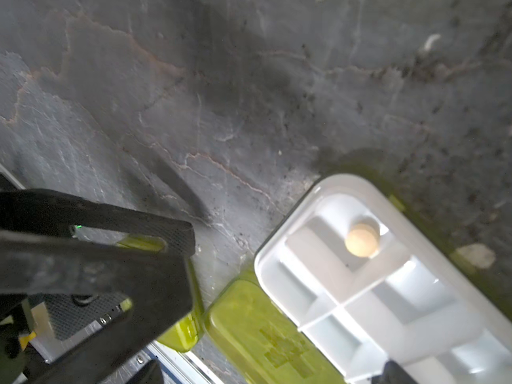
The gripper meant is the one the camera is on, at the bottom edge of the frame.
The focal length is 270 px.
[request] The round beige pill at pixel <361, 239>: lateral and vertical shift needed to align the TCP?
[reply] Shift it 3.0 cm to the right and 4.0 cm up.
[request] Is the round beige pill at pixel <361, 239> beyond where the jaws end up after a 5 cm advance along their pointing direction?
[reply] No.
